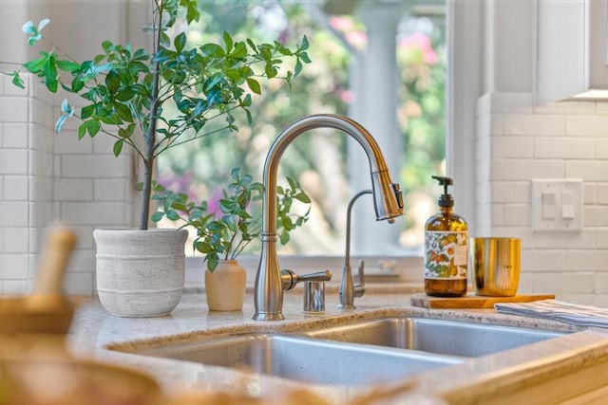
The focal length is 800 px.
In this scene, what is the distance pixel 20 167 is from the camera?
192cm

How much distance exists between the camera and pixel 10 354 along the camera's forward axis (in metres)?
0.65

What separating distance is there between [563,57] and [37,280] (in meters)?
1.69

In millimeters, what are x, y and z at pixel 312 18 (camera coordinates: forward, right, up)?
(2330, 23, 534)

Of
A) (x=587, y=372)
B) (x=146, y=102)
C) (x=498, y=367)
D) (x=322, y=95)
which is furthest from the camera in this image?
(x=322, y=95)

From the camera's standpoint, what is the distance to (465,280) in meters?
1.88

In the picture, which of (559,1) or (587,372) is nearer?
(587,372)

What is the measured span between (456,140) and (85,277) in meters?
1.11

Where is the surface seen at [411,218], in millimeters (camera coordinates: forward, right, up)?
(2352, 316, -47)

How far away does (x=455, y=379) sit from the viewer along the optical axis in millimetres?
972

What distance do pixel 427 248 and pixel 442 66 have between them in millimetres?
714

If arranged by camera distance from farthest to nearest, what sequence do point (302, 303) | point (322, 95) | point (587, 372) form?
point (322, 95)
point (302, 303)
point (587, 372)

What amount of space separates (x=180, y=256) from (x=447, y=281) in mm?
629

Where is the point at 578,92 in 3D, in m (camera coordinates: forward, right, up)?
(2.02, 0.69, 0.28)

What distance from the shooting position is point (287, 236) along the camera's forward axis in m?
1.88

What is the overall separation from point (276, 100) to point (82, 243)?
68cm

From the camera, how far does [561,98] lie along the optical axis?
213 cm

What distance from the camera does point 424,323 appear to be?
5.78ft

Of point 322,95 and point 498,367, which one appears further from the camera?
point 322,95

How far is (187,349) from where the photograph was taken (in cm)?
139

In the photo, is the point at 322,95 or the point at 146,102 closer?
the point at 146,102

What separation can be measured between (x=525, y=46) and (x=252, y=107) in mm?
790

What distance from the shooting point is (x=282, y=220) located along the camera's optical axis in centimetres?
186
